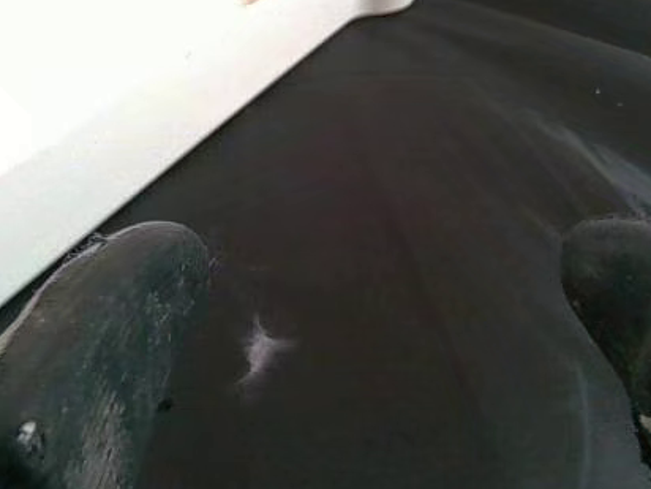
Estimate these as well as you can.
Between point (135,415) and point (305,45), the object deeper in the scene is point (305,45).
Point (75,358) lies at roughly 2.5 in from the camera.
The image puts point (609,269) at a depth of 3.3 in.
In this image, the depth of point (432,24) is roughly 11.3 in.
